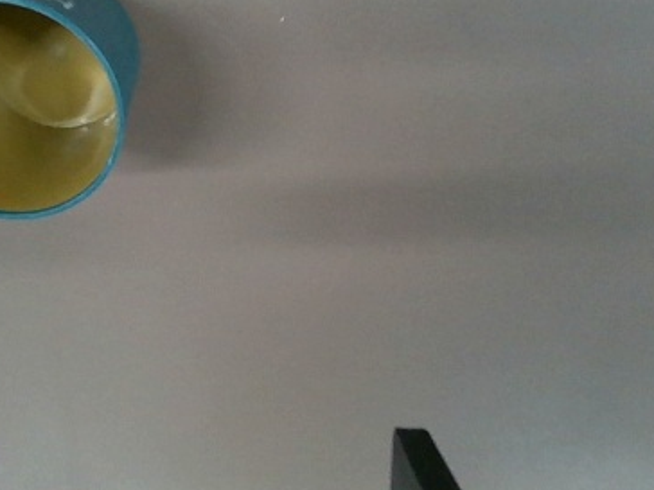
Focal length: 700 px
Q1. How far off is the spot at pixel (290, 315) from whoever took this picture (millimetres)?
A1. Roughly 392 mm.

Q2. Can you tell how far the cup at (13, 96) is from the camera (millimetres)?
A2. Roughly 313 mm.

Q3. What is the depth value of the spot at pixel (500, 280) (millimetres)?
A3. Roughly 398 mm.

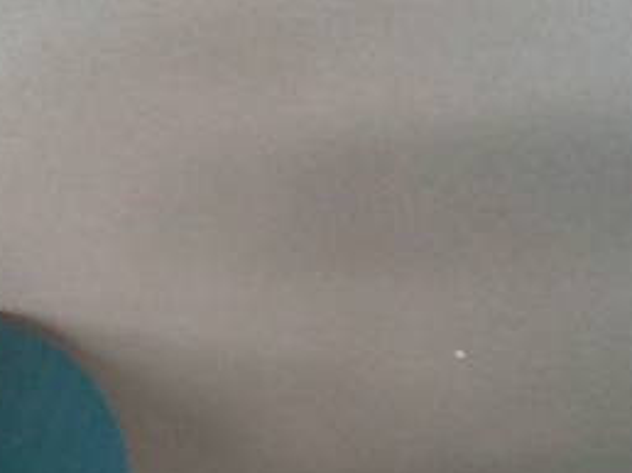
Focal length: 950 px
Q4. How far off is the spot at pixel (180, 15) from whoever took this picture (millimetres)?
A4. Roughly 195 mm.

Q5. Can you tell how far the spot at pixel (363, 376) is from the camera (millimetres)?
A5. Roughly 213 mm.

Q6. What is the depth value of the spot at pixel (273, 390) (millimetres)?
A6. Roughly 212 mm.

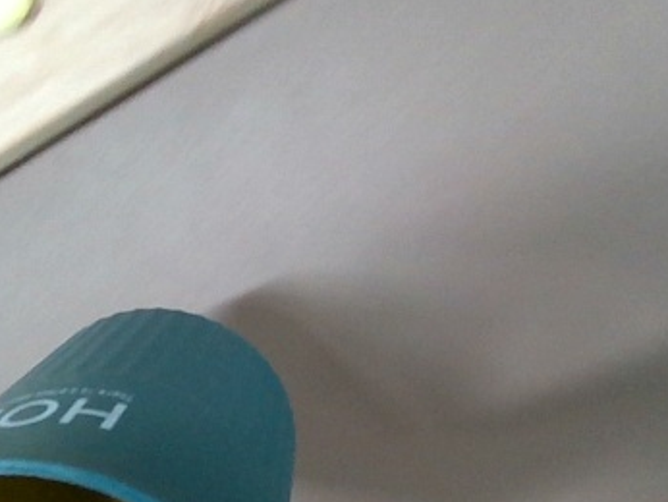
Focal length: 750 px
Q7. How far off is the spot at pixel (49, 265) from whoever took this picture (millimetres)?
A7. Roughly 270 mm.

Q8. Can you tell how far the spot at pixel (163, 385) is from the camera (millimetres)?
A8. Roughly 147 mm.

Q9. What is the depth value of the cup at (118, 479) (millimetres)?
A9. Roughly 114 mm.

